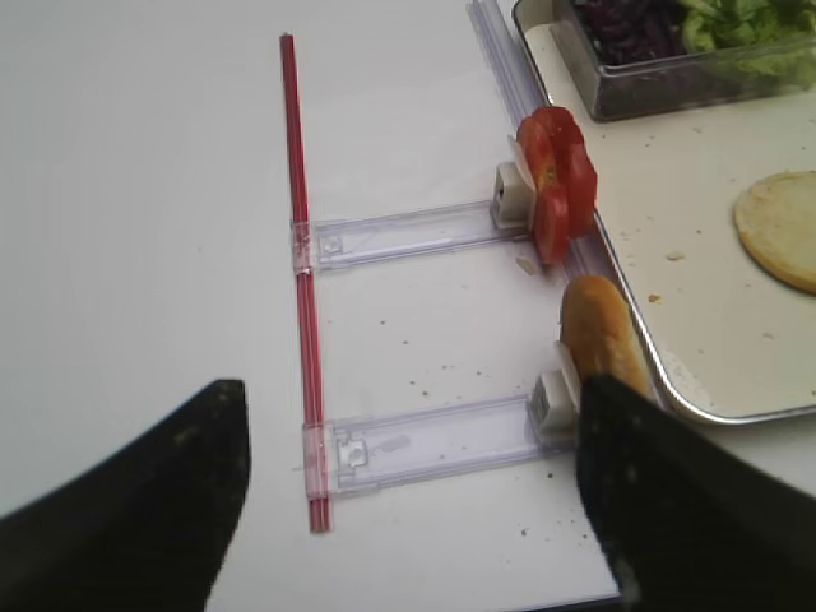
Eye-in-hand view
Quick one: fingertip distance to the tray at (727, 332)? 297mm.
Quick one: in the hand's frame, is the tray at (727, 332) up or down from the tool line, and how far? Down: 90mm.
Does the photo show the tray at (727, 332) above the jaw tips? Yes.
